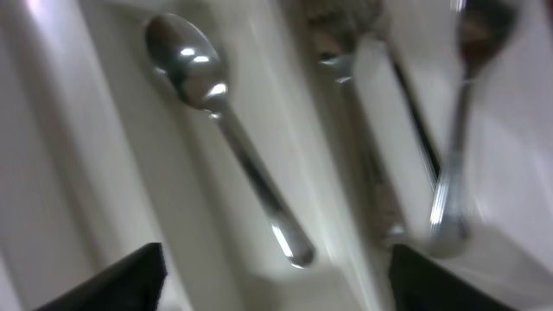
viewer distance to pixel (274, 65): 19.1 cm.
range to pixel (466, 254): 17.8 cm.
pixel (49, 122) z-depth: 21.0 cm.
